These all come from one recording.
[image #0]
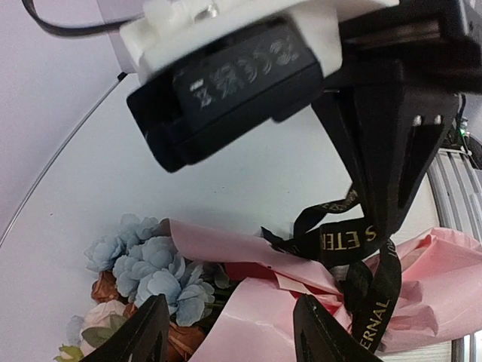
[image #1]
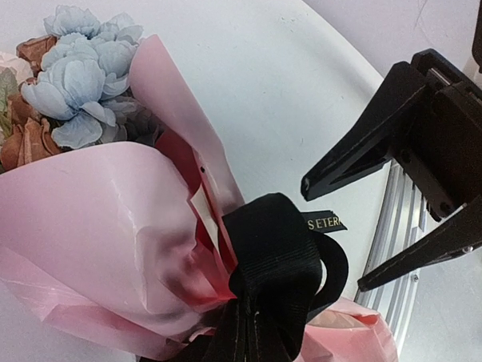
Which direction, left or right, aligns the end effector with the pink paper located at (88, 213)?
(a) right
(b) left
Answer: b
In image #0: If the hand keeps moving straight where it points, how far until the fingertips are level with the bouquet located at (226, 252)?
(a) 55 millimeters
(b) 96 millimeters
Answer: b
